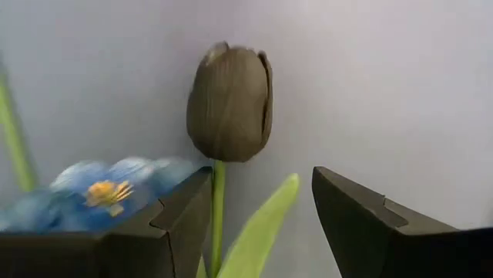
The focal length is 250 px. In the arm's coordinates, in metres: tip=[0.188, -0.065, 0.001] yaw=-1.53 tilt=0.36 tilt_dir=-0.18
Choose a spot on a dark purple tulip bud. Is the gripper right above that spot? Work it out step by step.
Dark purple tulip bud: pixel (229, 100)
Where the gripper would land: (263, 172)
Gap right in the image ~ -0.018 m
Gap up in the image ~ 0.032 m
Image right, in the arm's axes = (cos(yaw), sin(yaw)) = (cos(-1.53), sin(-1.53)) = (0.041, -0.999)
Image up, in the arm's axes = (-sin(yaw), cos(yaw)) = (0.999, 0.041)
Move = gap right * image right + gap up * image up = -0.018 * (0.041, -0.999) + 0.032 * (0.999, 0.041) = (0.031, 0.019) m
Goal = tip + move = (0.188, -0.065) + (0.031, 0.019) = (0.219, -0.046) m
Length of the move = sqrt(0.031**2 + 0.019**2) = 0.036 m
Lined up (within 0.02 m)? 0.036 >= 0.02, so no
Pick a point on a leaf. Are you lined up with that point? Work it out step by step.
Leaf: pixel (265, 220)
Where the gripper would land: (263, 172)
Gap right in the image ~ 0.000 m
Gap up in the image ~ -0.023 m
Image right, in the arm's axes = (cos(yaw), sin(yaw)) = (cos(-1.53), sin(-1.53)) = (0.041, -0.999)
Image up, in the arm's axes = (-sin(yaw), cos(yaw)) = (0.999, 0.041)
Move = gap right * image right + gap up * image up = 0.000 * (0.041, -0.999) + (-0.023) * (0.999, 0.041) = (-0.023, -0.001) m
Goal = tip + move = (0.188, -0.065) + (-0.023, -0.001) = (0.165, -0.066) m
Length of the move = sqrt((-0.023)**2 + (-0.001)**2) = 0.023 m
Lined up (within 0.02 m)? 0.023 >= 0.02, so no
